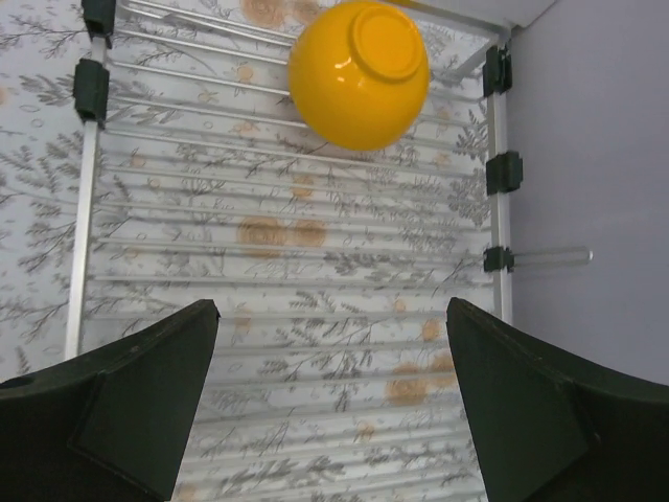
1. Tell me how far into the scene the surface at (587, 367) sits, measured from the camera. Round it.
8cm.
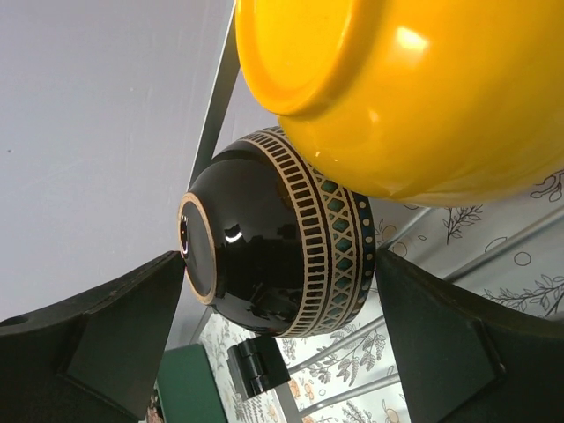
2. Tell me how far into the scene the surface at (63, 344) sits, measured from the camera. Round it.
7cm.
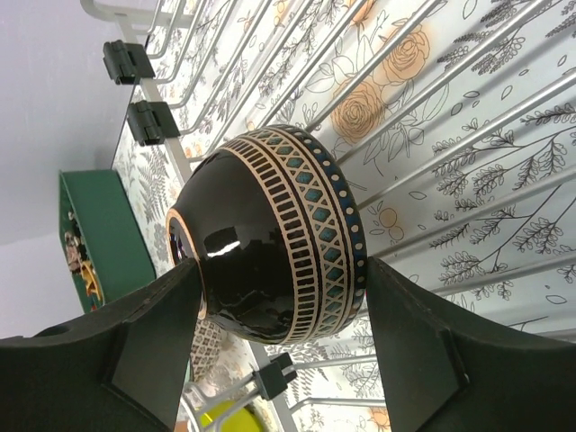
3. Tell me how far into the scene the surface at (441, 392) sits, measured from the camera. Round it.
7cm.
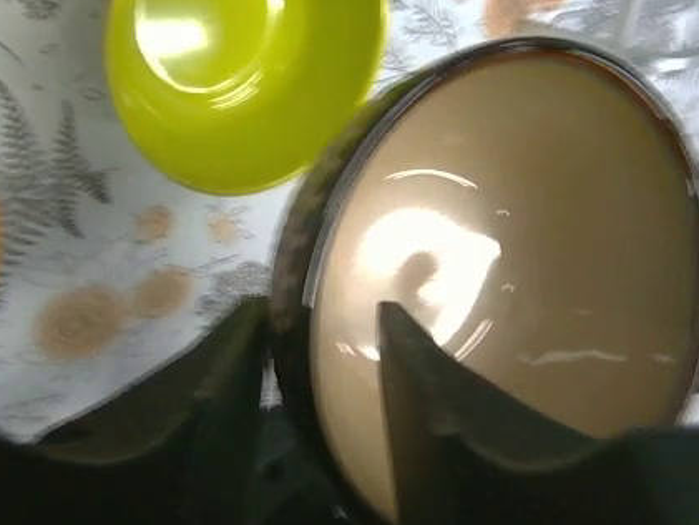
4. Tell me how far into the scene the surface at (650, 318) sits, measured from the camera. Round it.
19cm.
